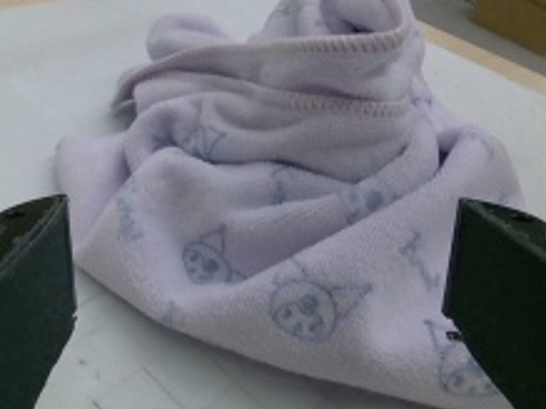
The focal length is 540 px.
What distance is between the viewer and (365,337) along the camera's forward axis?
0.555 ft

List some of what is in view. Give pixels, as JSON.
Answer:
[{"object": "cloth", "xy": [302, 205]}]

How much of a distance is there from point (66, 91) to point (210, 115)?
0.386ft

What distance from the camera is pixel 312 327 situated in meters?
0.170

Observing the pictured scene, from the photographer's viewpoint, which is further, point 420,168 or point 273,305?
point 420,168

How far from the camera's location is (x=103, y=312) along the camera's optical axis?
0.184 meters

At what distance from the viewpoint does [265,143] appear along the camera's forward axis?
0.668 ft

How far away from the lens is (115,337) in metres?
0.178

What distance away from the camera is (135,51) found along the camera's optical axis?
1.111 ft

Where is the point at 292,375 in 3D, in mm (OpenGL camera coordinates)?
(6, -58, -186)

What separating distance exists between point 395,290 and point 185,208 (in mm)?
76

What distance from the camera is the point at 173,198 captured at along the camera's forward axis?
0.632 ft

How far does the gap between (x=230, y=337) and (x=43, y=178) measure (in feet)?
0.381

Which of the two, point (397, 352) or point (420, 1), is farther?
point (420, 1)

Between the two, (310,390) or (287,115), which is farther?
(287,115)

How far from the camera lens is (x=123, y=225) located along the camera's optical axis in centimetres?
18.5

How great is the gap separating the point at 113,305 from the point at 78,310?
1.2cm

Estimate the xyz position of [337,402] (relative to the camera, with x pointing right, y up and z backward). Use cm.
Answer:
(2.1, -6.6, -18.3)
